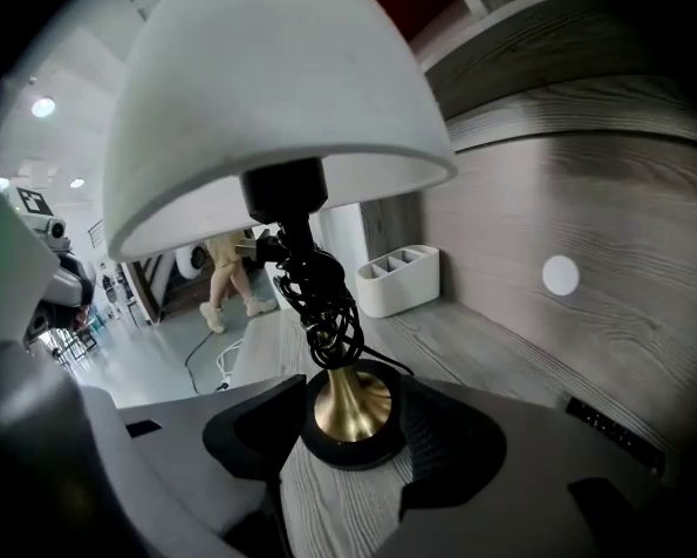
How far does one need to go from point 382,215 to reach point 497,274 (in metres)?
0.254

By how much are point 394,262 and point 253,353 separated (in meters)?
0.346

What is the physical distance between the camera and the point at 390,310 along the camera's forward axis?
0.332m

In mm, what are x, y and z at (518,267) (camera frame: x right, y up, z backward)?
(242, 19, -192)

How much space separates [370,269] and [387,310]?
106mm

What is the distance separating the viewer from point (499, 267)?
0.224m

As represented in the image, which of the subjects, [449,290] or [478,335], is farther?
[449,290]

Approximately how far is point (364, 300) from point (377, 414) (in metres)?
0.216

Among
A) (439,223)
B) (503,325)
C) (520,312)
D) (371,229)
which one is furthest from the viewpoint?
(371,229)

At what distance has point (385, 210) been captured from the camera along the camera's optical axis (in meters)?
0.372

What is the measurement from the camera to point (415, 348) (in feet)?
0.815

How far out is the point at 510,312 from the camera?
0.217 m

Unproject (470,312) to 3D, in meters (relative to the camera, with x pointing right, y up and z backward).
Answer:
(0.229, -0.062, -0.288)

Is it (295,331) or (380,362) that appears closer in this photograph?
(380,362)

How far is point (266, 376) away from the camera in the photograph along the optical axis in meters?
0.250

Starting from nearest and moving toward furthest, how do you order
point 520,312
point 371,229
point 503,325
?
point 520,312 → point 503,325 → point 371,229

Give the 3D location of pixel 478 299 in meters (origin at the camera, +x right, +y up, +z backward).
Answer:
(0.238, -0.036, -0.277)

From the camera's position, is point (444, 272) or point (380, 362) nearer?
point (380, 362)

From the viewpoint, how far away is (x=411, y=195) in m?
0.370

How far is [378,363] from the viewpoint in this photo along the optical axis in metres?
0.226

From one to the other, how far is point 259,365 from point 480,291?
0.416 m

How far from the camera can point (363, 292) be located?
1.136 ft

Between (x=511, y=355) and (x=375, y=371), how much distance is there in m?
0.196
